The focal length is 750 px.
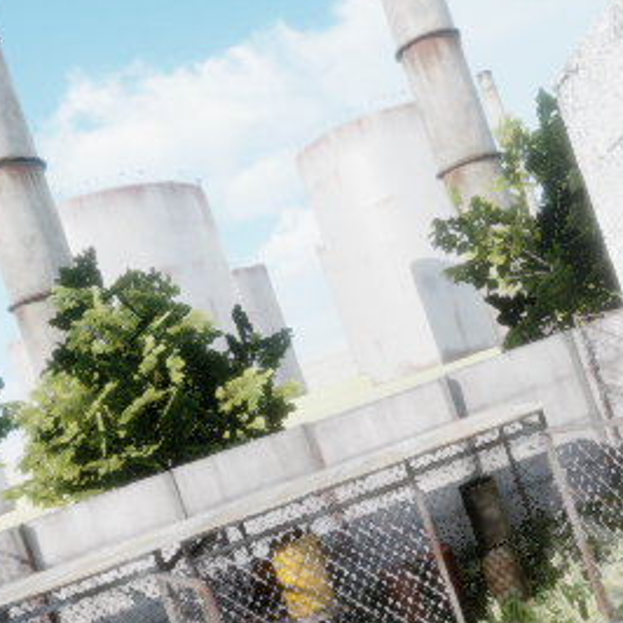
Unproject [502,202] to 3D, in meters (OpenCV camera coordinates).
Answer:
(16.06, -8.99, 60.34)

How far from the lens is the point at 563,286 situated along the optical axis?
1841 centimetres

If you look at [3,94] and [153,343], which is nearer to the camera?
[153,343]

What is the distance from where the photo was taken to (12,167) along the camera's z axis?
6399 cm

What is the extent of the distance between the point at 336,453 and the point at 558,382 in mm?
4923

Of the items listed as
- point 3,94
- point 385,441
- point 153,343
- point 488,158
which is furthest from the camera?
point 3,94

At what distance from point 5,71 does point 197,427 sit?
57.0 metres

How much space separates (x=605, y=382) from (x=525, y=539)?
147 inches

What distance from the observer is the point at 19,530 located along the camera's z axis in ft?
51.3

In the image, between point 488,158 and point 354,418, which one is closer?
point 354,418

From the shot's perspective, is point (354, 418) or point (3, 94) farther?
point (3, 94)

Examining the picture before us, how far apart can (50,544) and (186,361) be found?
4.83m

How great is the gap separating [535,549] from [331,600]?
208 inches

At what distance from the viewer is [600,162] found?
11.2 m

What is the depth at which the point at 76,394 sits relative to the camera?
56.2 ft

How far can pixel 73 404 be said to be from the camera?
16839 mm

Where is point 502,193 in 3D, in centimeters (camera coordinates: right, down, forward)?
(1612, -980, 6060)

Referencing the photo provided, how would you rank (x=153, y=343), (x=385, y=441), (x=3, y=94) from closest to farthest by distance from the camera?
(x=385, y=441) < (x=153, y=343) < (x=3, y=94)

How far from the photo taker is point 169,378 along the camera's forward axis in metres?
17.7

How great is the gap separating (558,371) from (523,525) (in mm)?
3322

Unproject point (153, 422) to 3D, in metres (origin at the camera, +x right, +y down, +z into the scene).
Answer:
(-3.26, 2.46, 17.32)

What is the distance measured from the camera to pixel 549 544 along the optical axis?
12.7 meters

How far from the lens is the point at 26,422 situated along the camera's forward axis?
1733cm
